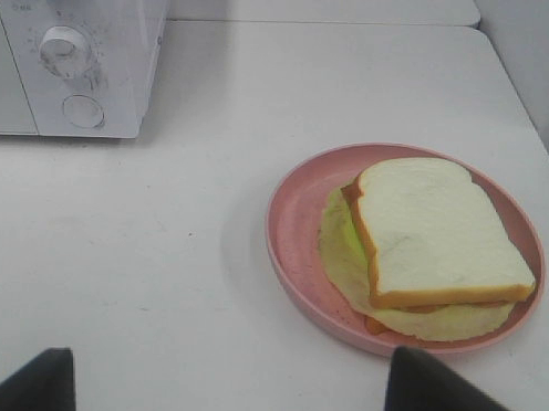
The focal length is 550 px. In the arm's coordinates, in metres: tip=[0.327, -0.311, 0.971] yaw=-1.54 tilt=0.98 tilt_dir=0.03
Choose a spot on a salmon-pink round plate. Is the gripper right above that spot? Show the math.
Salmon-pink round plate: at (297, 203)
Where the gripper would land: below the picture
Gap right in the picture ≈ 0.063 m
Gap up in the picture ≈ 0.256 m
Picture right, in the arm's axes = (cos(yaw), sin(yaw)) = (cos(-1.54), sin(-1.54)) = (0.031, -1.000)
Picture up, in the arm's axes = (-sin(yaw), cos(yaw)) = (1.000, 0.031)
Move = gap right * picture right + gap up * picture up = 0.063 * (0.031, -1.000) + 0.256 * (1.000, 0.031) = (0.258, -0.055) m
New position = tip + move = (0.327, -0.311) + (0.258, -0.055) = (0.585, -0.366) m
Length of the move = sqrt(0.258^2 + (-0.055)^2) = 0.264 m
Lined up (within 0.02 m)? 0.264 >= 0.02, so no
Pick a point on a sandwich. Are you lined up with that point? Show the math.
Sandwich: at (417, 253)
Where the gripper would land: below the picture
Gap right in the picture ≈ 0.135 m
Gap up in the picture ≈ 0.173 m
Picture right, in the arm's axes = (cos(yaw), sin(yaw)) = (cos(-1.54), sin(-1.54)) = (0.031, -1.000)
Picture up, in the arm's axes = (-sin(yaw), cos(yaw)) = (1.000, 0.031)
Move = gap right * picture right + gap up * picture up = 0.135 * (0.031, -1.000) + 0.173 * (1.000, 0.031) = (0.177, -0.130) m
New position = tip + move = (0.327, -0.311) + (0.177, -0.130) = (0.504, -0.441) m
Length of the move = sqrt(0.177^2 + (-0.130)^2) = 0.220 m
Lined up (within 0.02 m)? 0.220 >= 0.02, so no
